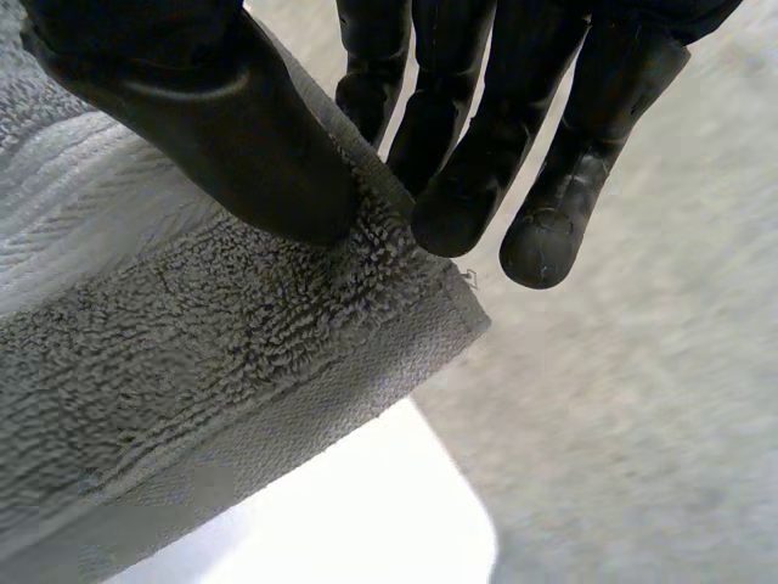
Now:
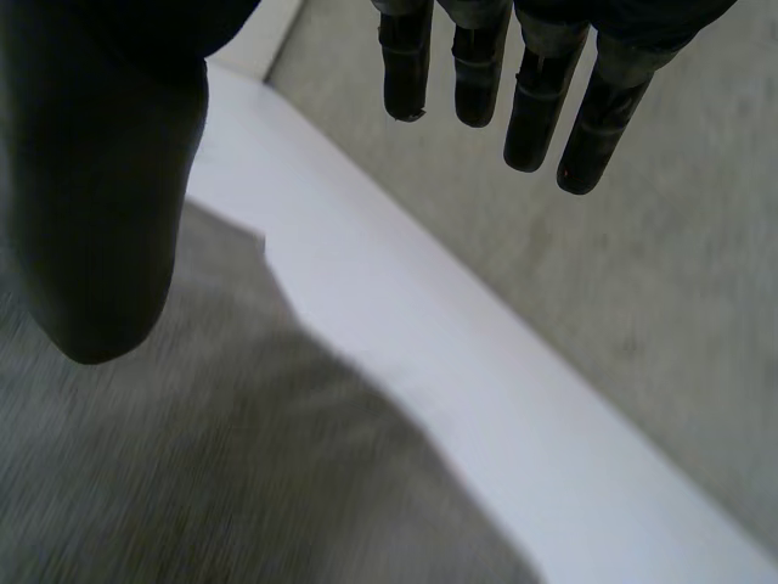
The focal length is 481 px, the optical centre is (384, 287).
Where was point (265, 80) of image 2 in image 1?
out of view
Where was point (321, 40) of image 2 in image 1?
out of view
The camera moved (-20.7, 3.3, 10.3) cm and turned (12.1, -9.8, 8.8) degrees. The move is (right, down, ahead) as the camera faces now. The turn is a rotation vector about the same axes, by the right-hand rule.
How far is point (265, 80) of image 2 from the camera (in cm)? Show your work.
Same point in image 1: out of view, so can't triangulate
Depth by eye ≈ 92.0 cm
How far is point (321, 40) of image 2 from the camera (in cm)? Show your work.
Same point in image 1: out of view, so can't triangulate
Depth by eye ≈ 85.1 cm
